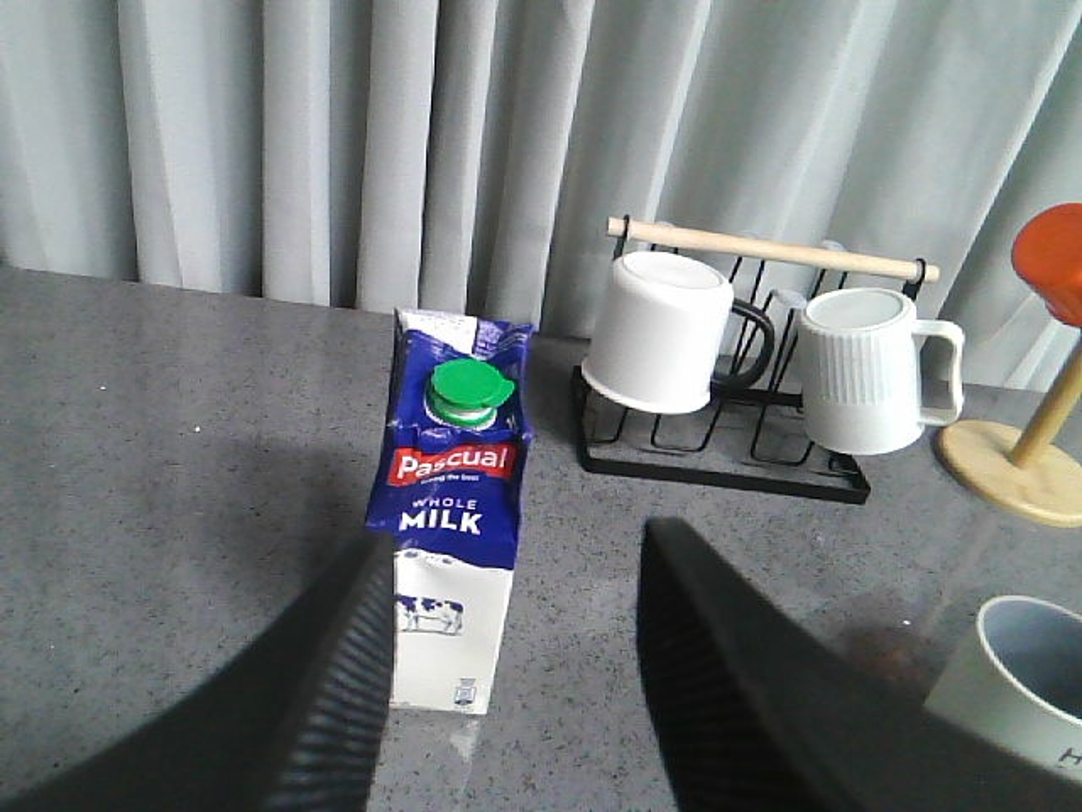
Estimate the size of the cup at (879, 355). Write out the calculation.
True size ≈ 11.7 cm
Opposite edges: (879, 290), (879, 452)
Size in pixels = 452 - 290 = 162 px
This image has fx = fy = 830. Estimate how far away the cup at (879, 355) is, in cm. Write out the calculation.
Depth = focal length × true size / size in pixels = 830 × 11.7 / 162 = 59.9 cm
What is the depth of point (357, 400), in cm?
65.5
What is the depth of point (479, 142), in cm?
70.8
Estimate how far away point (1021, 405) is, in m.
0.860
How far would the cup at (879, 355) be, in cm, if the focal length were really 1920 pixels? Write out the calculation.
Depth = focal length × true size / size in pixels = 1920 × 11.7 / 162 = 138.7 cm
